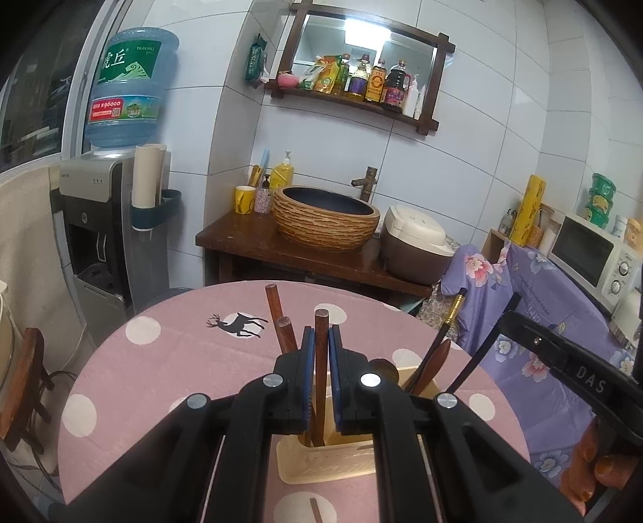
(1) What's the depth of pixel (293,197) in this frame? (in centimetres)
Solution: 92.9
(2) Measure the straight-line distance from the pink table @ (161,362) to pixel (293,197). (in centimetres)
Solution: 77.0
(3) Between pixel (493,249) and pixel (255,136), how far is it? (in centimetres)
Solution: 133.0
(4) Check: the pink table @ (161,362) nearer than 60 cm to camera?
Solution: yes
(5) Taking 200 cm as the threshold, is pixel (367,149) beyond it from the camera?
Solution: no
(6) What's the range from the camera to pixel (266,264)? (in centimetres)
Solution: 80.6
